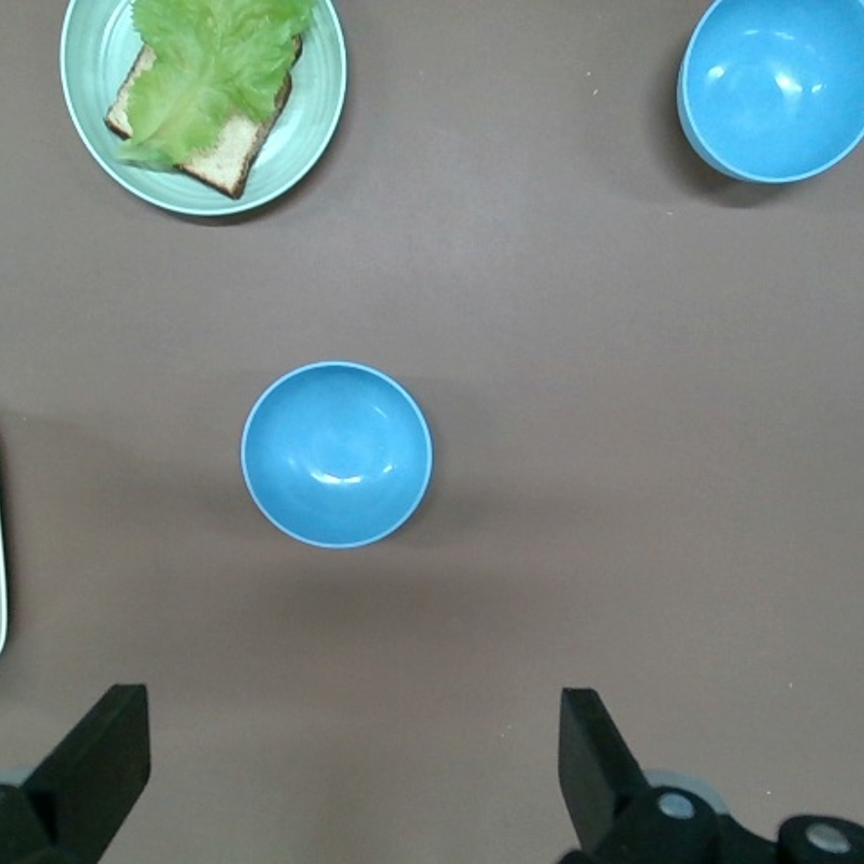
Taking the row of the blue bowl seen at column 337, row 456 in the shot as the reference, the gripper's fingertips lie below it.
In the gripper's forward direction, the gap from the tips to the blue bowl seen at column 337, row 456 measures 37.6cm.
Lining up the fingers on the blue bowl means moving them 4.0cm to the left and 1.7cm up.
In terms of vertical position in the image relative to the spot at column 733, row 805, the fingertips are further up.
